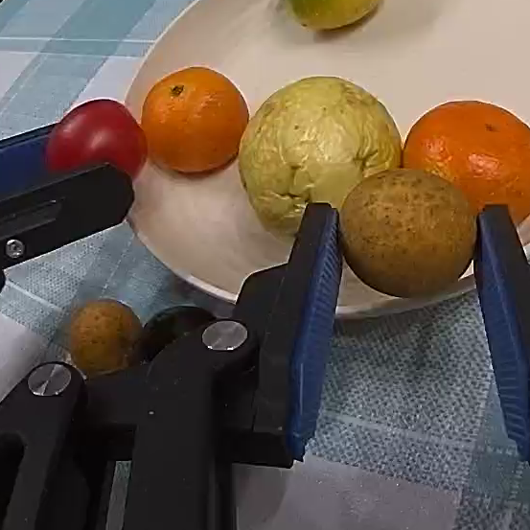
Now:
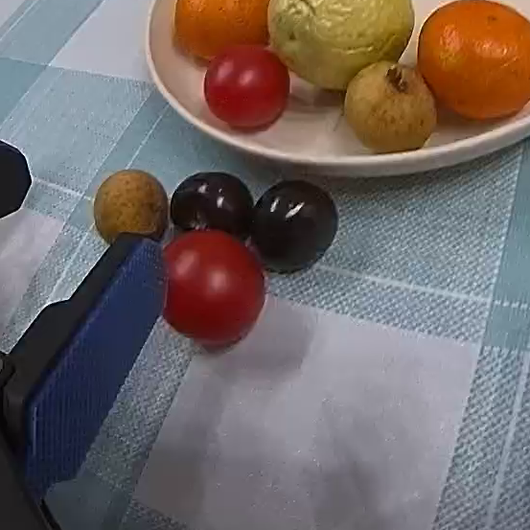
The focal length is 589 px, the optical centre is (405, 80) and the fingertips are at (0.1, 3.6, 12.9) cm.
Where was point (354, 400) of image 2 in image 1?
out of view
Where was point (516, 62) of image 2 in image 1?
[516, 183]
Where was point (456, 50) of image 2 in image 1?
[446, 169]
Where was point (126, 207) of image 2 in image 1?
[97, 344]
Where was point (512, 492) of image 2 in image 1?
out of view
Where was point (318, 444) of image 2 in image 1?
out of view
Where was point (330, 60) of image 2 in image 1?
[297, 191]
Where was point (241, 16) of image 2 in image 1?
[206, 129]
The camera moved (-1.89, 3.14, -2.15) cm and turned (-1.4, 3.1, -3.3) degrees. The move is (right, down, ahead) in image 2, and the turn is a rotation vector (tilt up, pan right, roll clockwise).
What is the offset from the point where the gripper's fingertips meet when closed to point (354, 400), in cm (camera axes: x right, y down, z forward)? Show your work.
In image 1: out of view, so can't triangulate
Depth by eye ≈ 13.9 cm
Right of the camera ≈ -1.4 cm
Down from the camera ≈ 8.5 cm
From the fingertips = (right, down, depth) - fingertips = (-1.4, 8.5, 13.9) - (0.1, 3.6, 12.9) = (-1.5, 4.9, 1.0) cm
Between the fingers? no
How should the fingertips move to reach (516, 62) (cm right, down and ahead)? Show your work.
In image 1: (516, 183)
Lens distortion: small
With the camera's turn undone = (516, 183) rotated by (1.4, -3.1, 3.3) degrees = (477, 173)
Parallax in y = 173 - 62 = 111 px
Pixels from centre = 173 - 80 = 93 px
Depth = (focal length · move down - pixels from centre · move ahead) / parallax = (589 · 3.14 - 93 · (-2.15)) / 111 = (1849.46 - (-199.95)) / 111 = 2049.41 / 111 = 18.5 cm
Right of the camera = (x - centre x) · depth / focal length = (516 - 405) · 18.5 / 589 = 3.5 cm
Down from the camera = (y - centre y) · depth / focal length = (62 - 80) · 18.5 / 589 = -0.6 cm
From the fingertips = (right, down, depth) - fingertips = (3.5, -0.6, 18.5) - (0.1, 3.6, 12.9) = (3.4, -4.2, 5.6) cm
Between the fingers? no
